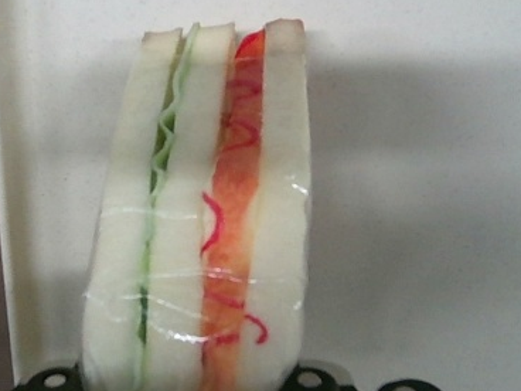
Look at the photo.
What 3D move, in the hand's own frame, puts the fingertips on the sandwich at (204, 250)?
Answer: Move the gripper 0.5 cm to the right, 4.2 cm up and 4.5 cm back.
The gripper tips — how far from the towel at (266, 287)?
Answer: I'd need a view that shows the towel, and this one doesn't.
